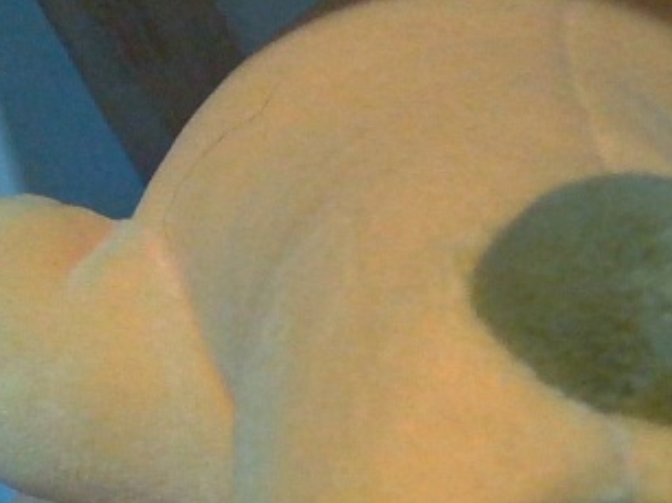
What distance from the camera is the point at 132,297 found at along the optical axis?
12.1 centimetres

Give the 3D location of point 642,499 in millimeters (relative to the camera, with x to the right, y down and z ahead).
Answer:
(24, 19, 66)

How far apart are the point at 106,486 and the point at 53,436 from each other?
0.034 feet

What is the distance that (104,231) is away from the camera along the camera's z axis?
13.5cm

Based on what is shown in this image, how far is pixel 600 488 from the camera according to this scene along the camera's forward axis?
6.7cm

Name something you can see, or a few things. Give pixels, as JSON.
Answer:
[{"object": "yellow plush animal", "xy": [398, 363]}]

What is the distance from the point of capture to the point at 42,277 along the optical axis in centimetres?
12.6

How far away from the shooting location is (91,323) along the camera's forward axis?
0.395ft

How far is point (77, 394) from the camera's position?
11.8cm

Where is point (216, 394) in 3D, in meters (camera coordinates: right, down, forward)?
(-0.016, 0.019, 0.114)

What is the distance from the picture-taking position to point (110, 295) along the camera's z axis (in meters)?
0.122

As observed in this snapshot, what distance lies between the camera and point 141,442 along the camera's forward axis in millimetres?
117
